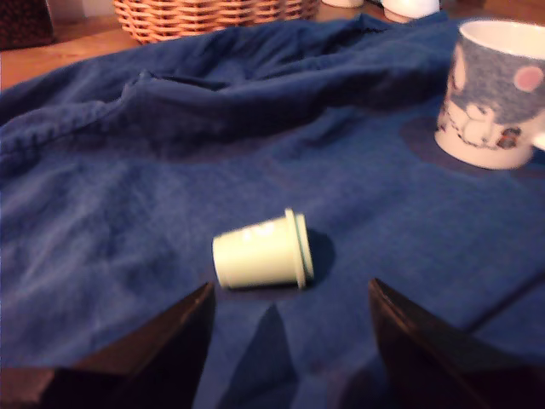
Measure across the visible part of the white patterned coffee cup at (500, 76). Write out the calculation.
Physical size ≈ 11.1 cm
Edge pixels: (482, 167), (511, 21)
Apparent size = √((511 - 482)² + (167 - 21)²) = 149 px
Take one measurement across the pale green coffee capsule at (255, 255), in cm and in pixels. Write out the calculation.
Physical size ≈ 4.3 cm
Edge pixels: (213, 263), (309, 246)
Apparent size = √((309 - 213)² + (263 - 246)²) = 97 px
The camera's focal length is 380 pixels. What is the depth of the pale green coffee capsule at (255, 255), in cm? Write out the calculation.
Distance = focal length × physical size / apparent size = 380 × 4.3 / 97 = 16.8 cm
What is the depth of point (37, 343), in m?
0.146
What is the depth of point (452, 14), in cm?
62.0
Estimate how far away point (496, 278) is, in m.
0.185
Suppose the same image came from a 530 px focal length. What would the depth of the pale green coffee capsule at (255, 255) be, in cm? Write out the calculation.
Distance = focal length × physical size / apparent size = 530 × 4.3 / 97 = 23.5 cm
